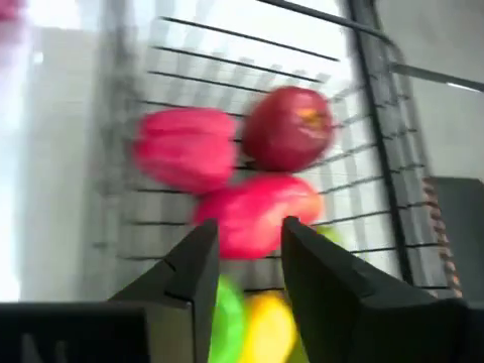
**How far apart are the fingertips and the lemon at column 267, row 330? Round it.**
15 cm from the fingertips.

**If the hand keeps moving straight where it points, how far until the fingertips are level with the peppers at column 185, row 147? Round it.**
14 cm forward.

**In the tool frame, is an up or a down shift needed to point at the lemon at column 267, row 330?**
To aim directly at the lemon at column 267, row 330, the end effector must shift, in its own frame, down.

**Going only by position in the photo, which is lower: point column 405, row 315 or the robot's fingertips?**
Point column 405, row 315 is lower in the photo.

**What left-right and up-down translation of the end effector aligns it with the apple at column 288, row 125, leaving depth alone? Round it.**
That's 4 cm to the right and 1 cm up.

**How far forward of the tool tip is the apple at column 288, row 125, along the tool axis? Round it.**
16 cm from the fingertips.

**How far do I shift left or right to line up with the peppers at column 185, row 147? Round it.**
Roughly 4 cm to the left.

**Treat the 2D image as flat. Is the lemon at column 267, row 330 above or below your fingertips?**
The lemon at column 267, row 330 appears below the fingertips in the 2D image.

